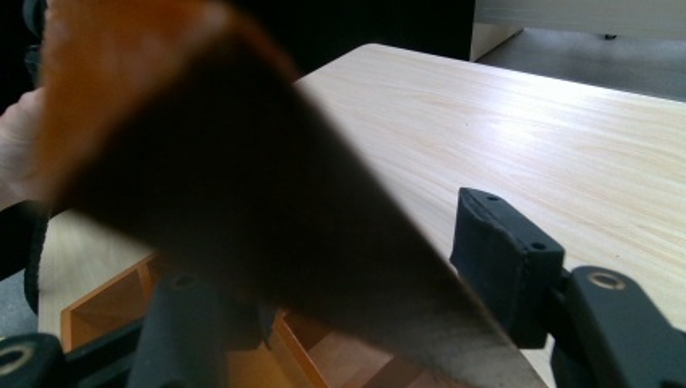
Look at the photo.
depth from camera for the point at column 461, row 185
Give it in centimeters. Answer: The point at column 461, row 185 is at a depth of 33.2 centimeters.
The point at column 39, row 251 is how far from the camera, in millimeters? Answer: Measured from the camera, the point at column 39, row 251 is 395 millimeters away.
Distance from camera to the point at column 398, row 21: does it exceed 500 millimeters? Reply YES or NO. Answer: YES.
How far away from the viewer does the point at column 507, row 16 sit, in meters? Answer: The distance between the lens and the point at column 507, row 16 is 1.710 meters.
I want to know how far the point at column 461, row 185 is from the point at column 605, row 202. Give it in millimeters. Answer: In the real scene, the point at column 461, row 185 and the point at column 605, row 202 are separated by 112 millimeters, point to point.
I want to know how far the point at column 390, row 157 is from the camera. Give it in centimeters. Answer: Seen from the camera, the point at column 390, row 157 lies at a depth of 39.2 centimeters.
